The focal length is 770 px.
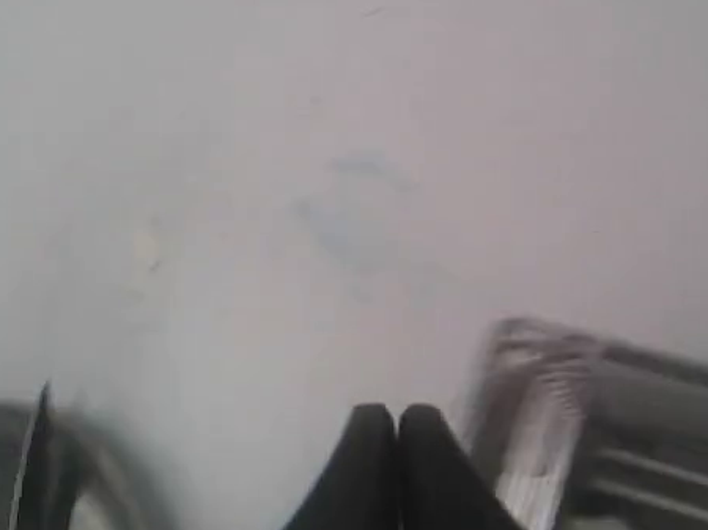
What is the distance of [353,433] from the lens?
0.107m

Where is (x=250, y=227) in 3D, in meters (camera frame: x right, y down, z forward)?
(-0.058, -0.021, 0.443)

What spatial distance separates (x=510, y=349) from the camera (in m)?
0.382

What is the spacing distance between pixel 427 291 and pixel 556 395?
8.4 cm

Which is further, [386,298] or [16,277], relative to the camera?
[16,277]

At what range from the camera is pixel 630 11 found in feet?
1.350

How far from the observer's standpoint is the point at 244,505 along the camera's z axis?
1.317ft

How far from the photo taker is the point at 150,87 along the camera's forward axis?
48.9 cm

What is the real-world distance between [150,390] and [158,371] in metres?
0.011

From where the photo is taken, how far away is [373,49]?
450mm

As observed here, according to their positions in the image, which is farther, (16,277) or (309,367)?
(16,277)

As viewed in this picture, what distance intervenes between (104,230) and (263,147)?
0.109 m

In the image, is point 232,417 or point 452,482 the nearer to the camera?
point 452,482

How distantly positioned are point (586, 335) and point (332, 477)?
0.305m

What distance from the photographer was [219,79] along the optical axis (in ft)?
1.559

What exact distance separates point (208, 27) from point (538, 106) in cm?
21.2

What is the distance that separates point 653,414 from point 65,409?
1.038 ft

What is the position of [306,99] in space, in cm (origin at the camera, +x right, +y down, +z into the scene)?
(-2.8, -9.6, 45.4)

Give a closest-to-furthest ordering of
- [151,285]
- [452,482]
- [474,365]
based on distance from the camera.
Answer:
1. [452,482]
2. [474,365]
3. [151,285]

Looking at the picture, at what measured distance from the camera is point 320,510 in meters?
0.088

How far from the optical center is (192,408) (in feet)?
1.392

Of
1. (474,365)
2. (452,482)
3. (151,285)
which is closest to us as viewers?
(452,482)

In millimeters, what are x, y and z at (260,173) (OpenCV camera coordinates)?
(-54, -53, 450)
